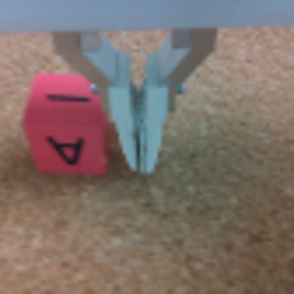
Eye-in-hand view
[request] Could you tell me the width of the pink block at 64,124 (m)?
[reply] 0.033m
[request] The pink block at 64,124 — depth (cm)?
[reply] 16.2cm
